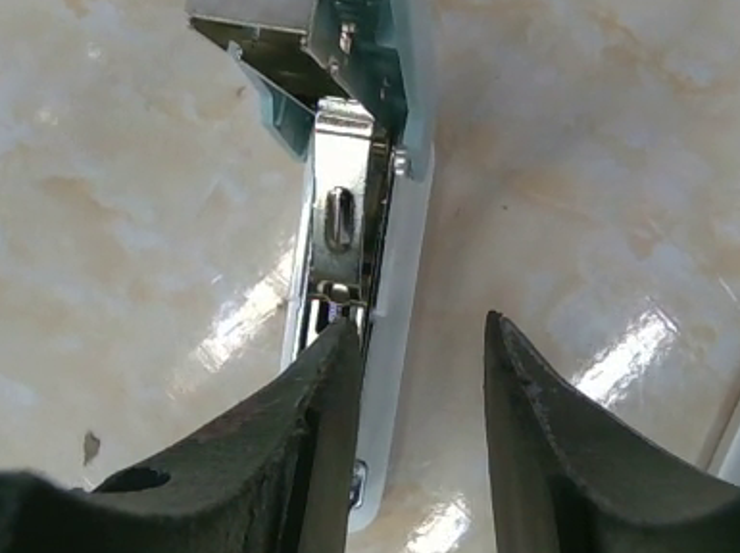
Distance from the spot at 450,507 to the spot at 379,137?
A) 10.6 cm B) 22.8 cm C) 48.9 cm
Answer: A
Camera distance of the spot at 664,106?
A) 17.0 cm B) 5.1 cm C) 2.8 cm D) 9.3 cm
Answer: A
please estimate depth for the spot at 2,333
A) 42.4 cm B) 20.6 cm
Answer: B
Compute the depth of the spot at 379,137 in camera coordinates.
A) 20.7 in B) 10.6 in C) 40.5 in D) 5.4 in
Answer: D
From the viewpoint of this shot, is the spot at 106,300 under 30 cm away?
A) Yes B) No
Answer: A
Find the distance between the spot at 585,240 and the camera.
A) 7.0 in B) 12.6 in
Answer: A
